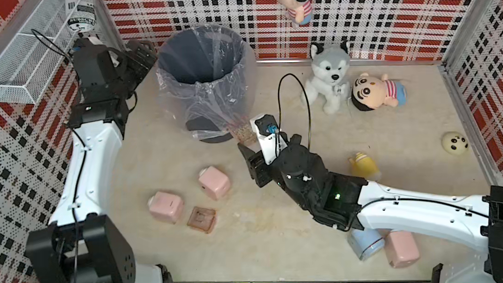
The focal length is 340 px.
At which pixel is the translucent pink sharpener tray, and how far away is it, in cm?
(201, 218), 88.3 cm
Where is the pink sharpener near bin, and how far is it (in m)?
(213, 182), 0.873 m
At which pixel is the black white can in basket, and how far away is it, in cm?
(80, 5), 79.6 cm
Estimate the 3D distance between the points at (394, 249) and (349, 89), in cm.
49.6
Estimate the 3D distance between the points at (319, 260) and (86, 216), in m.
0.564
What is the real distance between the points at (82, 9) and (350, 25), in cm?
81.7
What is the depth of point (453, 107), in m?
1.125
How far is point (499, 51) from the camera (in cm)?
100.8
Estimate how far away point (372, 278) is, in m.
0.792
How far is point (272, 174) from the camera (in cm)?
64.0
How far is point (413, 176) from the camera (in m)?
0.961
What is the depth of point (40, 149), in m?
0.821
